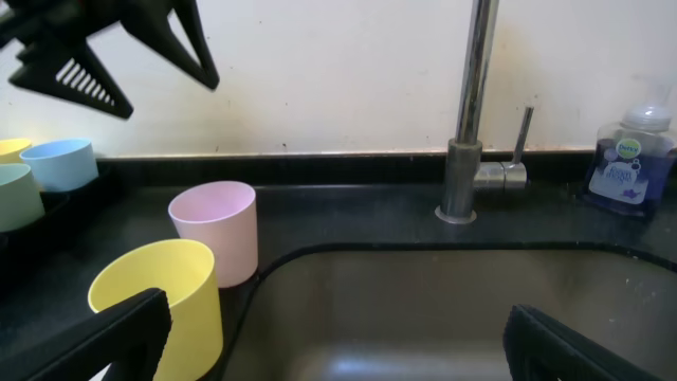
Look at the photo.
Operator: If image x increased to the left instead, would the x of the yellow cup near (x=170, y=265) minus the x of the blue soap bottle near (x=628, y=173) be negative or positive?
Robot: positive
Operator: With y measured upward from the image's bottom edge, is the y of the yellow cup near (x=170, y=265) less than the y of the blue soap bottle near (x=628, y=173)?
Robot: yes
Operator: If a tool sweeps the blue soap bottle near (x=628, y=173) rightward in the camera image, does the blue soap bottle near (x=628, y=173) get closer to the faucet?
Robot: no
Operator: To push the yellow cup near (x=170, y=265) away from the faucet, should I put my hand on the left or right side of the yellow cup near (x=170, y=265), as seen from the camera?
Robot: right
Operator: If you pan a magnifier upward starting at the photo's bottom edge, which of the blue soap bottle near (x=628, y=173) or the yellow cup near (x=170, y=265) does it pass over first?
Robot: the yellow cup
